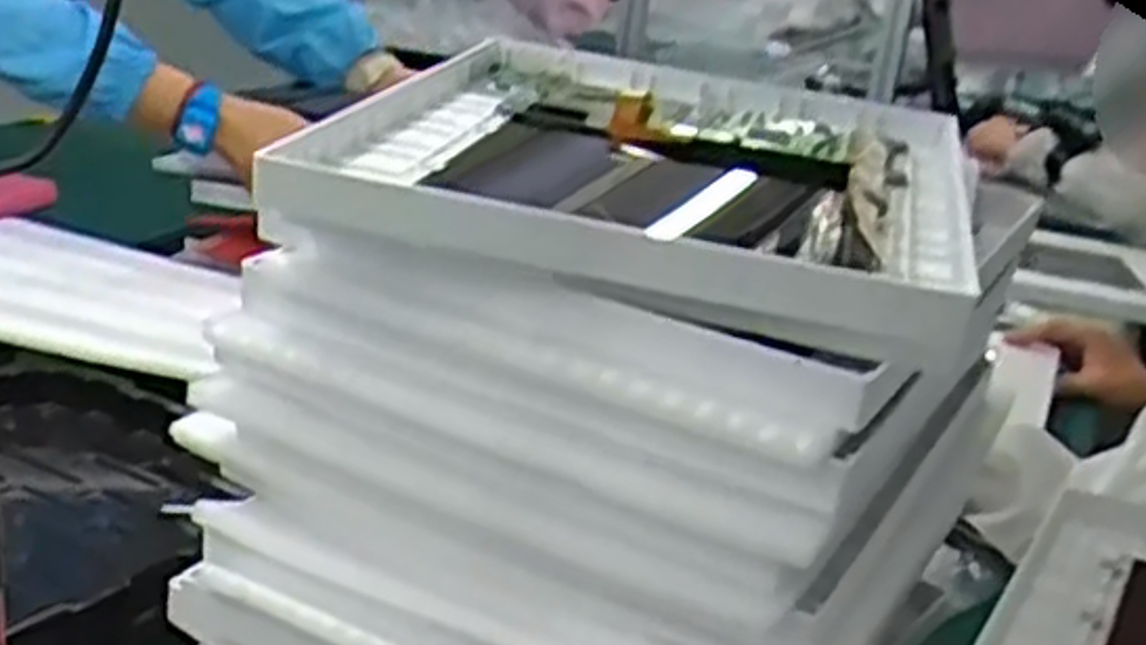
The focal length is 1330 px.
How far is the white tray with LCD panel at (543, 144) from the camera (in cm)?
57.9
